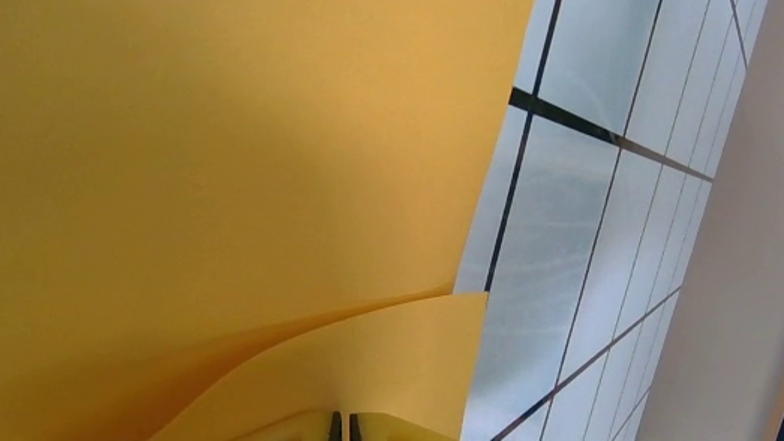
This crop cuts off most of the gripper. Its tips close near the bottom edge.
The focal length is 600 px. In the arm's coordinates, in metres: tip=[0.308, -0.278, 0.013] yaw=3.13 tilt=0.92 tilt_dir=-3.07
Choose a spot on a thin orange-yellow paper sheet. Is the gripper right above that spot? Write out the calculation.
Thin orange-yellow paper sheet: pixel (210, 84)
Where the gripper would land: (312, 420)
Offset right in the picture: about -0.016 m
Offset up in the picture: about 0.057 m
Picture right, in the arm's axes = (cos(yaw), sin(yaw)) = (cos(3.13), sin(3.13)) = (-1.000, 0.012)
Picture up, in the arm's axes = (-sin(yaw), cos(yaw)) = (-0.012, -1.000)
Move = offset right * picture right + offset up * picture up = -0.016 * (-1.000, 0.012) + 0.057 * (-0.012, -1.000) = (0.015, -0.057) m
Goal = tip + move = (0.308, -0.278) + (0.015, -0.057) = (0.323, -0.335) m
Length of the move = sqrt(0.015^2 + (-0.057)^2) = 0.059 m
Lined up (within 0.02 m)? 0.059 >= 0.02, so no
